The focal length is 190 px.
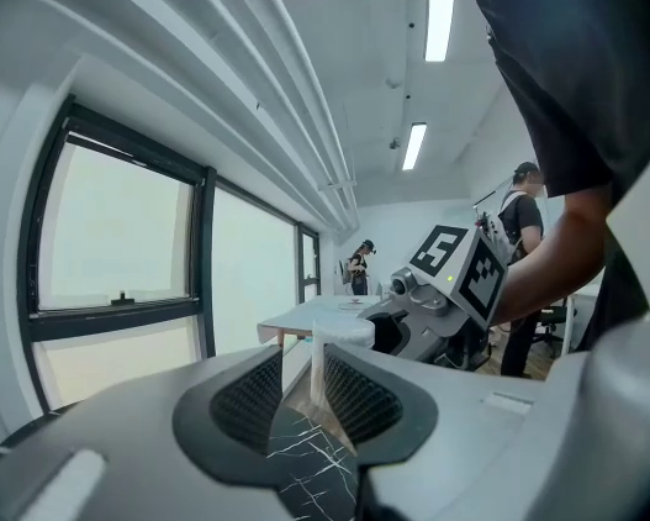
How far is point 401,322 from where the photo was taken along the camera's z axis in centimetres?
17.7

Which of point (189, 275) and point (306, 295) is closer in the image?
point (189, 275)

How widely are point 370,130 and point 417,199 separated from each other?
86.22 inches

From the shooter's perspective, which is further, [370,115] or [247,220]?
[370,115]

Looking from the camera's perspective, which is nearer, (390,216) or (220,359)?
(220,359)

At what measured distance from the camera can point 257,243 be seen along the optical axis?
5.702 ft

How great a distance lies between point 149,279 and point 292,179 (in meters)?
1.534

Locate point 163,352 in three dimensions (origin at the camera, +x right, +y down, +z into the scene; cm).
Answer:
(-87.1, 52.2, 74.8)

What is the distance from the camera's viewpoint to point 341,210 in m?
3.091

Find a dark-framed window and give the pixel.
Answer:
(112,266)

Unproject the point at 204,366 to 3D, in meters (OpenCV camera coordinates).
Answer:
(-0.056, 0.051, 0.071)

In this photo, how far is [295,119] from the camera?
0.991 metres

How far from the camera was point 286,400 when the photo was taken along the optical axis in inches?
55.23

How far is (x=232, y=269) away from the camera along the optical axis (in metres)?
1.370

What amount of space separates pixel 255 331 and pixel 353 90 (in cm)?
306.8

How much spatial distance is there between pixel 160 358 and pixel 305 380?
1414 millimetres

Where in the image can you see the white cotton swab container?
[333, 333]

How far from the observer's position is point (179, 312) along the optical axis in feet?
2.751

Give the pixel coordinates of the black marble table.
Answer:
(310, 473)

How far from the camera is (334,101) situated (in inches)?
82.05
